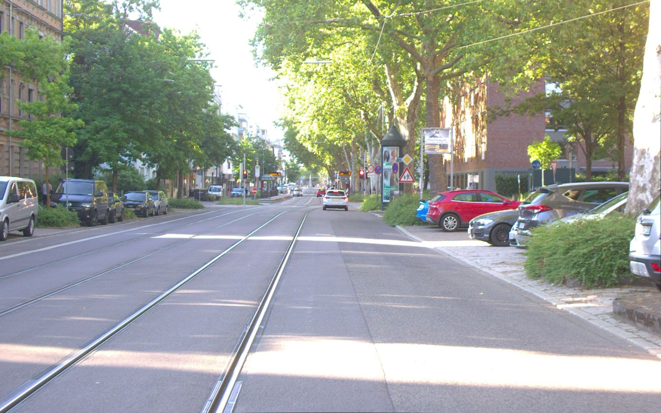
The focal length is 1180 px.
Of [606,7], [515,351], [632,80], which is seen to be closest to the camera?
[515,351]

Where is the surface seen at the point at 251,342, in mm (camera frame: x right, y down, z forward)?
(-756, 1379, 11630)

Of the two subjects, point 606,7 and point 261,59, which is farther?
point 261,59

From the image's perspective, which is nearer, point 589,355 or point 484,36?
point 589,355

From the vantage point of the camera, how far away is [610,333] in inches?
525

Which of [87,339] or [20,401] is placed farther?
[87,339]

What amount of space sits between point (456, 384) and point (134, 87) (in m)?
52.6

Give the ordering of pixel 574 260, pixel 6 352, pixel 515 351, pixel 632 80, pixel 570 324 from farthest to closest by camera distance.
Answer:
1. pixel 632 80
2. pixel 574 260
3. pixel 570 324
4. pixel 515 351
5. pixel 6 352

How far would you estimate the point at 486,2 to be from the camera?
4563 centimetres

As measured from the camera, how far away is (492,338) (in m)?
12.3

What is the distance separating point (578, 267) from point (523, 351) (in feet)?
21.5

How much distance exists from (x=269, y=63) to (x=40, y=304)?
41.6m

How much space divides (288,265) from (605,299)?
801 cm

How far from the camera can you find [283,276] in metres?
20.3

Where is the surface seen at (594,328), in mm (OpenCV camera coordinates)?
(3134, 1478, 13909)

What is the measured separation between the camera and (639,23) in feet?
181

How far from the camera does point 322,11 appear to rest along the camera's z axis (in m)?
45.4

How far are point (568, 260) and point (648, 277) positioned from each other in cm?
225

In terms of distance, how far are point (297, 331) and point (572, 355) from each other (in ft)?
9.81

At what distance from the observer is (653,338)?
41.4ft

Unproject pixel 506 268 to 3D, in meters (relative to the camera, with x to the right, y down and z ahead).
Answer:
(3.53, 1.30, 23.32)

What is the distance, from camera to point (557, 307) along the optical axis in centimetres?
1628

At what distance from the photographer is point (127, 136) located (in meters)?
59.6
